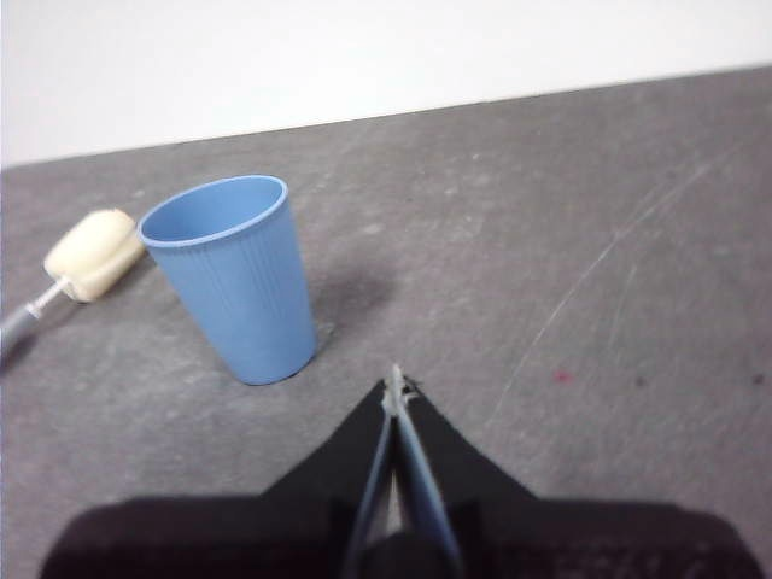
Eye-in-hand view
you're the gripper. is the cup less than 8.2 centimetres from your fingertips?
No.
